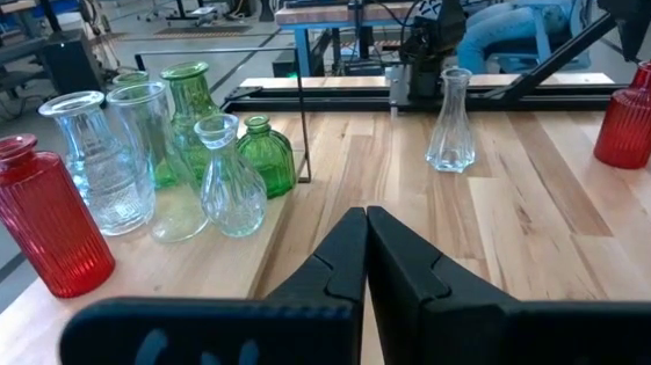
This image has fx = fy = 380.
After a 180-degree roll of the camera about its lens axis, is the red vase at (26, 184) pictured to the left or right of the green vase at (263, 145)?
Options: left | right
right
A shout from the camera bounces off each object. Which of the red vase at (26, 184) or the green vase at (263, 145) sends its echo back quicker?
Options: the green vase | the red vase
the red vase
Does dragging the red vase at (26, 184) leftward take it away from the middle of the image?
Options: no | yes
yes
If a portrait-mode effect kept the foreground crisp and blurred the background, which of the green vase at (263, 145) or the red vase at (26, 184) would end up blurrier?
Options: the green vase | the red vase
the green vase
